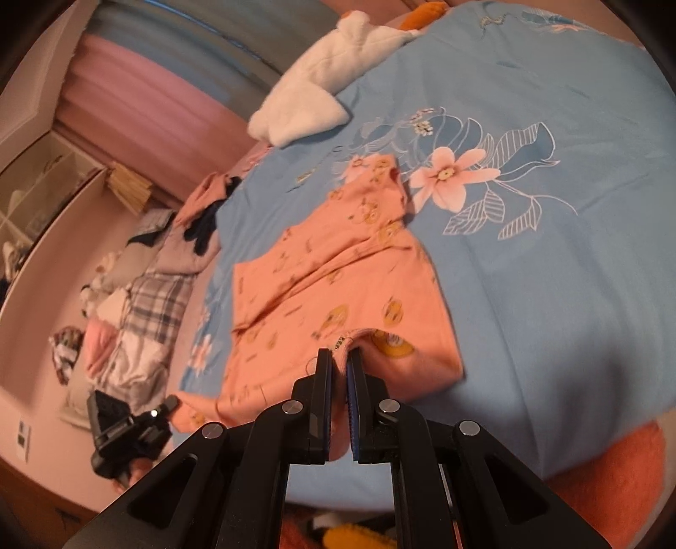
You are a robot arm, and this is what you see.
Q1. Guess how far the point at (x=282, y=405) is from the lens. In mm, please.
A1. 78 millimeters

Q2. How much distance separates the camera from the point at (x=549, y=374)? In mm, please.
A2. 101 millimeters

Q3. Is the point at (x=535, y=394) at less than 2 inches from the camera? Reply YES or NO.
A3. NO

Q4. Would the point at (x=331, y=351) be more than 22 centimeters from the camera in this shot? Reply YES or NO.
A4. NO

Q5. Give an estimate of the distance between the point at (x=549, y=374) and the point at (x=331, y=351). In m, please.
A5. 0.12 meters

